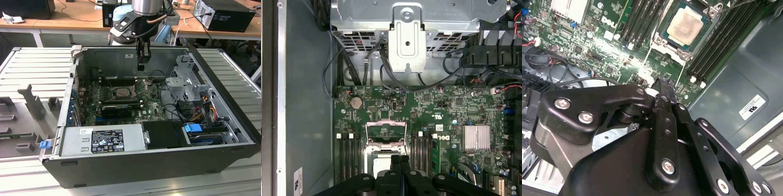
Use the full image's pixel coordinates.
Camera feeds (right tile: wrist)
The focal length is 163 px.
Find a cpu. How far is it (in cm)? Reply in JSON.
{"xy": [685, 26], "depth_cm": 23.4}
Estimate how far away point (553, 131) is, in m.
0.07
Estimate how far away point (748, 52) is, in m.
0.23
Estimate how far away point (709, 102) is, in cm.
26.3
